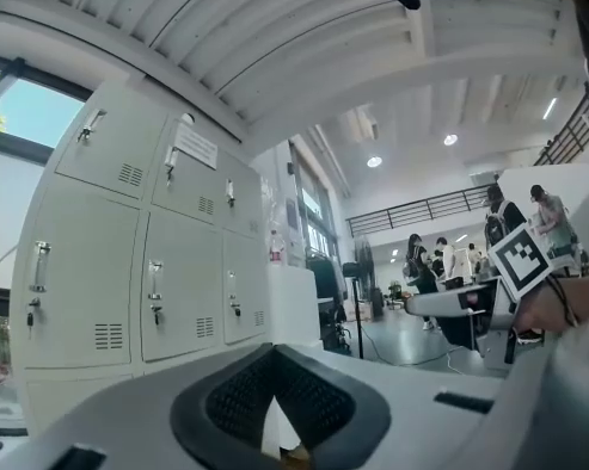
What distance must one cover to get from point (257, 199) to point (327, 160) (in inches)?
198.93

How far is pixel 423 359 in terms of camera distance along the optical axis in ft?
4.505

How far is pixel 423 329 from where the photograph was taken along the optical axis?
226.9 cm

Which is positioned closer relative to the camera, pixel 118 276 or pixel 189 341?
pixel 118 276

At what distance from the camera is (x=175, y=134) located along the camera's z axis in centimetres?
59.1

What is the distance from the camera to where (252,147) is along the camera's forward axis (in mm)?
1875

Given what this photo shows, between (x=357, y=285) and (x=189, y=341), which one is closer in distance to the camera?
(x=189, y=341)

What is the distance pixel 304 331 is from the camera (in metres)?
0.976

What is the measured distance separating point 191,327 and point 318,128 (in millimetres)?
4966

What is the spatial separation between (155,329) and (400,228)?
6681 mm

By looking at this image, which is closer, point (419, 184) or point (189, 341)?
point (189, 341)

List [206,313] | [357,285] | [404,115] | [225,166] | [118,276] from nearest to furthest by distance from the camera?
[118,276] → [206,313] → [225,166] → [357,285] → [404,115]

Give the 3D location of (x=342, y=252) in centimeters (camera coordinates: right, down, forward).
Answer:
(146.7, 51.4, 547.5)

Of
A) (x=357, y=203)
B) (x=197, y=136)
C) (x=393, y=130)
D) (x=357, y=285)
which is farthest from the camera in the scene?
(x=357, y=203)

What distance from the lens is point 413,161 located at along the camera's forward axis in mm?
5347

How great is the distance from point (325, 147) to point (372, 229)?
3.210m

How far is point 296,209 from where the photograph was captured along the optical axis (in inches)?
107.98

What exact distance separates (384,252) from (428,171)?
3.360 m

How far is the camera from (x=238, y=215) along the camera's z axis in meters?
0.817

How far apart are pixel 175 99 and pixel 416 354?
11.005ft

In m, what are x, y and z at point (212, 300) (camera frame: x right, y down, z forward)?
(-0.288, 0.227, 0.564)

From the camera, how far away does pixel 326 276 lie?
2.463m

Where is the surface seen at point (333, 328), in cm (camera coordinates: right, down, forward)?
(43.3, 97.2, 173.2)
